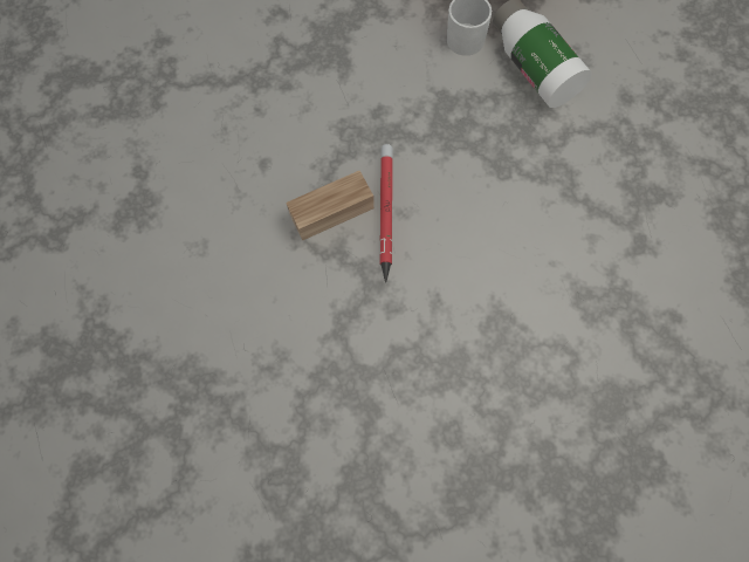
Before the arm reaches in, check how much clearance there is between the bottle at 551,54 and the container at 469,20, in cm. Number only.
0.5
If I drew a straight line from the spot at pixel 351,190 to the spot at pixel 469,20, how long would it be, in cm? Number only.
21.4
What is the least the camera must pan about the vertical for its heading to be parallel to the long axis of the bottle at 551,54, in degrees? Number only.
27
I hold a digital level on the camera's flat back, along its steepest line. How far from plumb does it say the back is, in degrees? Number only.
70
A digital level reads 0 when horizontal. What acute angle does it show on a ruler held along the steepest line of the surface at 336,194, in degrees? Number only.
0
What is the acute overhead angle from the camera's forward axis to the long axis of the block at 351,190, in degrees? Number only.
67
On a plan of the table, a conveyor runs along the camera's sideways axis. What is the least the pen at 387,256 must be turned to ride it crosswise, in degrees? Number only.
4
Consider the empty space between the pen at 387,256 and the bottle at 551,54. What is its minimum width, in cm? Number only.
13.5
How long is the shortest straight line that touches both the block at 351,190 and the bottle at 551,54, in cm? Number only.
17.4
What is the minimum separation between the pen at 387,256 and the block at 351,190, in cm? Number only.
0.5
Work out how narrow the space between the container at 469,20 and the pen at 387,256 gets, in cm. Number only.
11.8
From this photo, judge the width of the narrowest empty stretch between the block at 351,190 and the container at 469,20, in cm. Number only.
16.0
